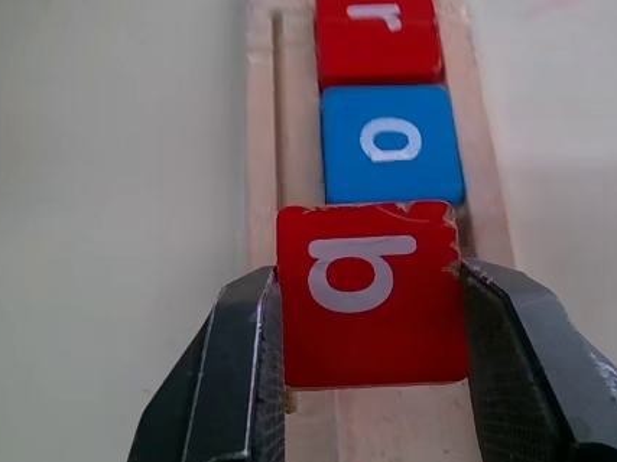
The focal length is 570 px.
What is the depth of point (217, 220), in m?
0.138
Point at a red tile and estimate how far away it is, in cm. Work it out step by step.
Pixel: (364, 270)
Endpoints: (368, 205), (375, 384)
Size in pixels = √((375 - 368)² + (384 - 205)²) = 179 px
True size ≈ 3.2 cm
Distance = focal length · true size / size in pixels = 570 · 3.2 / 179 = 10.2 cm
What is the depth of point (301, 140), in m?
0.142
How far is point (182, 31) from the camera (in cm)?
16.3
